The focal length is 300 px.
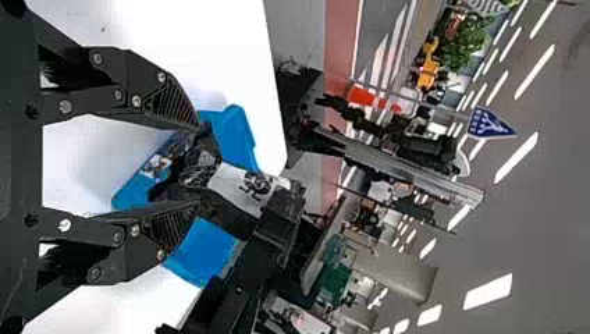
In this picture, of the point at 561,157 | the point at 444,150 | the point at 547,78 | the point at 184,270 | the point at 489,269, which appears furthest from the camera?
the point at 547,78

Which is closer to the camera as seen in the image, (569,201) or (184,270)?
(184,270)

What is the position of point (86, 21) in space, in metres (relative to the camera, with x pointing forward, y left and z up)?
(0.289, 0.202, 0.140)

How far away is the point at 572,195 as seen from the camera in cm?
316.0

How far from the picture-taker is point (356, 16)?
10.648 ft

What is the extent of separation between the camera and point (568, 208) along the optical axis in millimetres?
3140

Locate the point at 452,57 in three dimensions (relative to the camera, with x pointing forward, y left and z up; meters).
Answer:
(10.269, -5.413, 3.720)

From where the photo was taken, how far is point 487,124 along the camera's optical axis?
3.399 meters

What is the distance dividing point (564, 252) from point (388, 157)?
2.428 m

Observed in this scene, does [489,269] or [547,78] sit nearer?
[489,269]

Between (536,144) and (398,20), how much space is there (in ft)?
9.721

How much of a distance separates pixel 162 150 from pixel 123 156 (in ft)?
0.172

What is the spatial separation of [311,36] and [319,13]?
195mm

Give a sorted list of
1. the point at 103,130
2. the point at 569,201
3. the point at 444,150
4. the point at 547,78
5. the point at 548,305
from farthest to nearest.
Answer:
1. the point at 547,78
2. the point at 569,201
3. the point at 548,305
4. the point at 444,150
5. the point at 103,130

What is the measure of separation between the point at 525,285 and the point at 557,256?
51.2 cm

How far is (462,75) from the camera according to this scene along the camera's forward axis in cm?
1101.0

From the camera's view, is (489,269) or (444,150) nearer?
(444,150)

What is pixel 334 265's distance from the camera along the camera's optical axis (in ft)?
8.837

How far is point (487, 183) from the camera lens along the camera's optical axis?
5709 mm

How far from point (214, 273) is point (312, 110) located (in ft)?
5.436

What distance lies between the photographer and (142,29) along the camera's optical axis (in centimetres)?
34.2

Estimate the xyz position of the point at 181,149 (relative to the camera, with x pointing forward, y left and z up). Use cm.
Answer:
(40.5, 15.3, 2.2)

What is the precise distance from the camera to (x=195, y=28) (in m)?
0.409
